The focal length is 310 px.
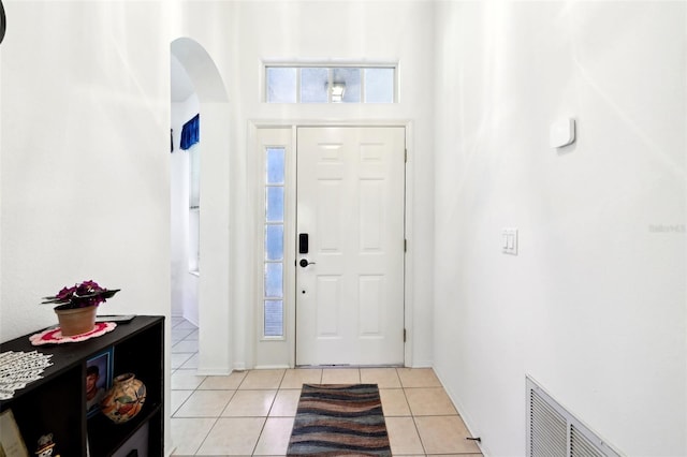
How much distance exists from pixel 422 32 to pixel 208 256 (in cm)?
270

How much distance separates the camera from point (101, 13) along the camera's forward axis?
128 cm

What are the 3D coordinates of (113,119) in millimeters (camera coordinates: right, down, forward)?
(-1008, -477, 1359)

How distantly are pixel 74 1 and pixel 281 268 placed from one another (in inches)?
81.3

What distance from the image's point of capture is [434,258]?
2.73 metres

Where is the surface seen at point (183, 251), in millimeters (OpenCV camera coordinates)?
(-2160, 311, 4180)

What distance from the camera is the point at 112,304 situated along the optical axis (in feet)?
4.46

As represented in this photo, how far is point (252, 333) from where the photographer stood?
272 cm

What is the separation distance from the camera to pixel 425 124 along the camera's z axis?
108 inches

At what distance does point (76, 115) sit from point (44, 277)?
1.98 ft

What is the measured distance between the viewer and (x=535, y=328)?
1.27 m

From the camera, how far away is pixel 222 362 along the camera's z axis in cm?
261

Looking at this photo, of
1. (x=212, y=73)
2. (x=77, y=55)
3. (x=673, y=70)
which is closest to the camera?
(x=673, y=70)

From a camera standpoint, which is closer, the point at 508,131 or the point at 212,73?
the point at 508,131

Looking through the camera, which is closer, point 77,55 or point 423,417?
point 77,55

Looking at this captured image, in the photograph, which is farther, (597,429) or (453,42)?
(453,42)

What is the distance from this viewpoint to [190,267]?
4090 mm

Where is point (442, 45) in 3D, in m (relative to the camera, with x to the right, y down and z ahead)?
(0.81, -1.50, 2.54)

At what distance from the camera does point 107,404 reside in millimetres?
1002

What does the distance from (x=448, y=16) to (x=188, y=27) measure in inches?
74.3

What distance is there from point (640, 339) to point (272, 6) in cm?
323

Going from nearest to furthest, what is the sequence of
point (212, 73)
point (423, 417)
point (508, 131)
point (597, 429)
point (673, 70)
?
point (673, 70), point (597, 429), point (508, 131), point (423, 417), point (212, 73)

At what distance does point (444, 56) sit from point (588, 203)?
1976mm
